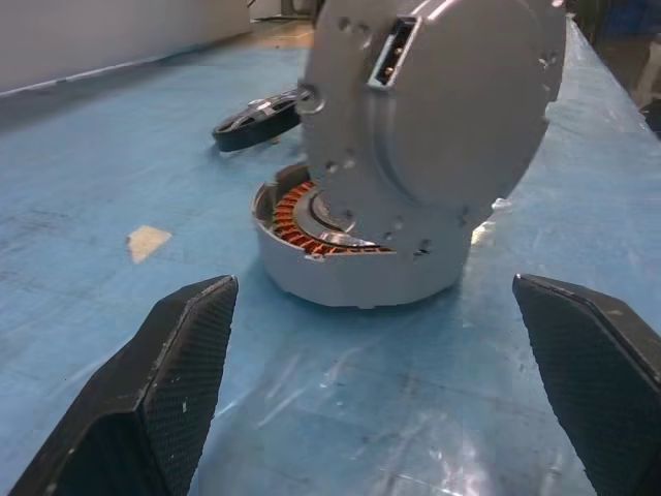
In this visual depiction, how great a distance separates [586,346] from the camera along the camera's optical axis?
0.244 feet

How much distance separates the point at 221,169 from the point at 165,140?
3.79 inches

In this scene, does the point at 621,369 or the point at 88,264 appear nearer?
the point at 621,369

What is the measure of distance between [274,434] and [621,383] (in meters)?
0.092

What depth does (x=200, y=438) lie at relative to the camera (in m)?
0.079

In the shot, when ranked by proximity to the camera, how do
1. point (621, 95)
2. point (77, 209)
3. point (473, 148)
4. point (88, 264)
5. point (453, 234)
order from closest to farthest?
point (473, 148), point (453, 234), point (88, 264), point (77, 209), point (621, 95)

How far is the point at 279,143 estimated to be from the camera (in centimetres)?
32.2

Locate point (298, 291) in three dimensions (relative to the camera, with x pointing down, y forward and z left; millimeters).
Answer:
(15, 144, 11)

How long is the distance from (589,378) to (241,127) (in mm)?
264

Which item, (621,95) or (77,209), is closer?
(77,209)

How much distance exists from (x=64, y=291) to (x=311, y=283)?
124 millimetres

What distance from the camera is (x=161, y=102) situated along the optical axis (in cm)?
46.0

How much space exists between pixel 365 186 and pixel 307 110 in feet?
0.078

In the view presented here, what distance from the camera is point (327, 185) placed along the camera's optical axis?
0.101m

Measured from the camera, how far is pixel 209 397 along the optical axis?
85 millimetres

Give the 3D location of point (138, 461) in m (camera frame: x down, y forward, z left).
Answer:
(0.032, 0.061, 0.029)

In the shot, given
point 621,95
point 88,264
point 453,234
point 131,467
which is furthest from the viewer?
point 621,95

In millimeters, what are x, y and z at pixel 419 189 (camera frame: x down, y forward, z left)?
(-16, 107, -23)

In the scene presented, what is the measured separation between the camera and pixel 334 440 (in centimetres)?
12.0

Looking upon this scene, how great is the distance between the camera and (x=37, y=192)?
277mm

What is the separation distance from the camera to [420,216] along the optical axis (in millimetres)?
117
